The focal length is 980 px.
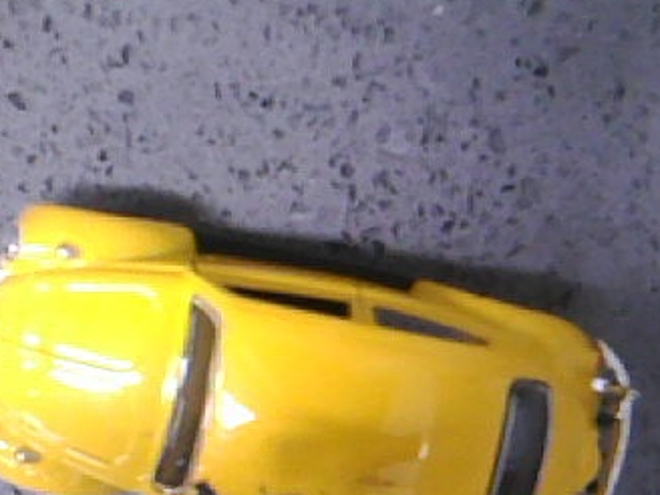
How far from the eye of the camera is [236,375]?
0.143 m

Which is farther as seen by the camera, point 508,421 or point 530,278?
point 530,278

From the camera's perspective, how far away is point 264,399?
0.143 m

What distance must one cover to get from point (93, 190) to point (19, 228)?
0.071 feet

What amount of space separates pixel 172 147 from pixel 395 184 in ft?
0.136

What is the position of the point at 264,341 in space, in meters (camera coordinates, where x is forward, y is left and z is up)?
(0.144, 0.010, -0.014)

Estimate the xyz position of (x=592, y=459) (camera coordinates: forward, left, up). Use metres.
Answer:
(0.168, -0.043, -0.035)

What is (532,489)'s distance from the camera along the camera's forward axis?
156 millimetres

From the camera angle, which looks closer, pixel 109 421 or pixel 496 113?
pixel 109 421

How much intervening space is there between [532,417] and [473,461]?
0.013 metres

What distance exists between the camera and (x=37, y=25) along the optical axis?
17.6 centimetres

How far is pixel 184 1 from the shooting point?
17.8 cm

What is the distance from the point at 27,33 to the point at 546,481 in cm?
11.8

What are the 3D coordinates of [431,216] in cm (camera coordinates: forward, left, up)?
(18.3, -1.8, 0.6)

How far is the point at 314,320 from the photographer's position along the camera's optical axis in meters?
0.146

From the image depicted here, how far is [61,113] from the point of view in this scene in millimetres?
177

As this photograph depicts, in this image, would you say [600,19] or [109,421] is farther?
[600,19]

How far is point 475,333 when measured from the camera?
0.157m

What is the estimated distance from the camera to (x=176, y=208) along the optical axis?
0.179m

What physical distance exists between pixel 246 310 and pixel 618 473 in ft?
0.278

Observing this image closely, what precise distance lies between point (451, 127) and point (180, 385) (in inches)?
2.81
